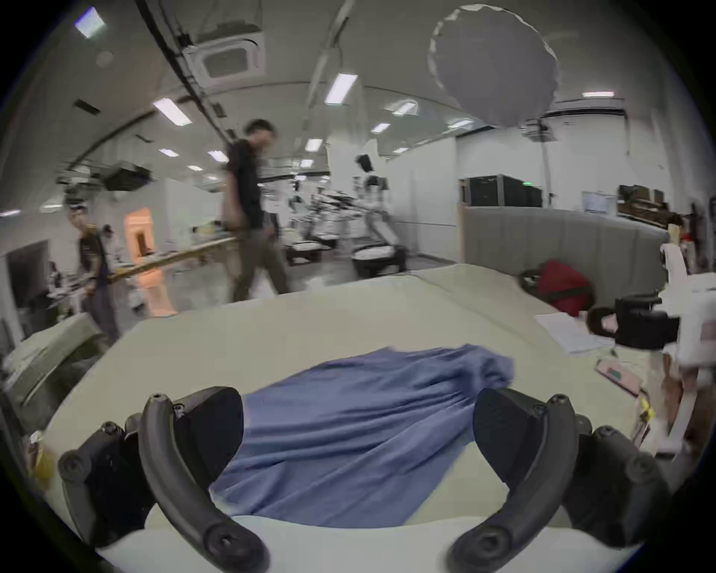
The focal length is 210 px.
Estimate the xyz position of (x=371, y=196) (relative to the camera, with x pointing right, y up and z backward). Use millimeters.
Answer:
(158, 1060, -2328)

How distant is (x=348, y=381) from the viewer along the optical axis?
410mm

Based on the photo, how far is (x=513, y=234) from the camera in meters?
0.815

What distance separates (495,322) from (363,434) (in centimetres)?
50.4

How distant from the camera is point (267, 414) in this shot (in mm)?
329

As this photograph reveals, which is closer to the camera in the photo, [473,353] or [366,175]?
[473,353]

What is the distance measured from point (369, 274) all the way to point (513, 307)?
6.647ft

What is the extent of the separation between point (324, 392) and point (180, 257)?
5.759 feet

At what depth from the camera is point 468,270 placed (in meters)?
1.063

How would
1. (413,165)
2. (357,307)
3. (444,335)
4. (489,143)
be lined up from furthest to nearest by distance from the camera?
1. (489,143)
2. (413,165)
3. (357,307)
4. (444,335)

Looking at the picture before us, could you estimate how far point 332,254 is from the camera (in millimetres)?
4541

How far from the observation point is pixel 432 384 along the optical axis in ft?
1.225

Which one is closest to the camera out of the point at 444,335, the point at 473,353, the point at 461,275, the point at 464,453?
the point at 464,453

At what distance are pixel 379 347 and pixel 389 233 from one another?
7.461ft

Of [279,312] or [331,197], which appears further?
[331,197]

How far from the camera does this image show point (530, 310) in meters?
0.566

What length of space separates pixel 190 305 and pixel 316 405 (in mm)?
3261

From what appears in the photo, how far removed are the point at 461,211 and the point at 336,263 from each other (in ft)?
9.079

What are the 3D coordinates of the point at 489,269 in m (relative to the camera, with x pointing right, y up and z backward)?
(0.715, 0.097, -1.013)

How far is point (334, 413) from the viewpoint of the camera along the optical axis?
1.070ft

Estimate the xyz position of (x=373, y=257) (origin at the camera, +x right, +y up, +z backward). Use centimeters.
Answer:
(17.9, 34.9, -250.2)

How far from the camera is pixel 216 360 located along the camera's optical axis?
50.6cm

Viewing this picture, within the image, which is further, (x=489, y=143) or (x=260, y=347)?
(x=489, y=143)
